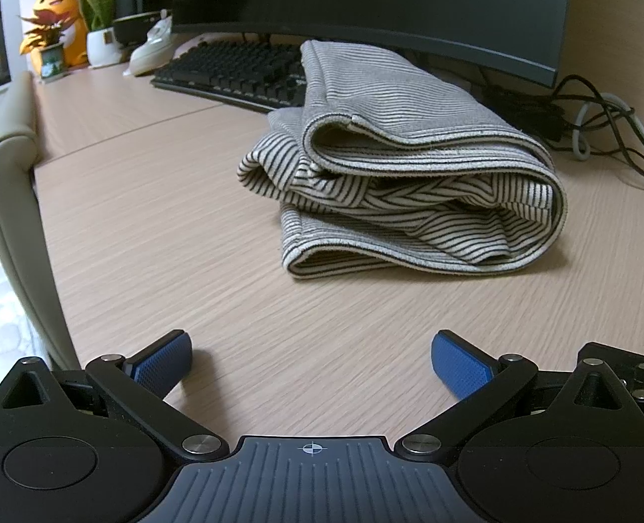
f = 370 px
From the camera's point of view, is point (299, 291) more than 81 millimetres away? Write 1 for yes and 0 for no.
1
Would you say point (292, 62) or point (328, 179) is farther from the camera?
Point (292, 62).
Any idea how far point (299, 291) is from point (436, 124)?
115 millimetres.
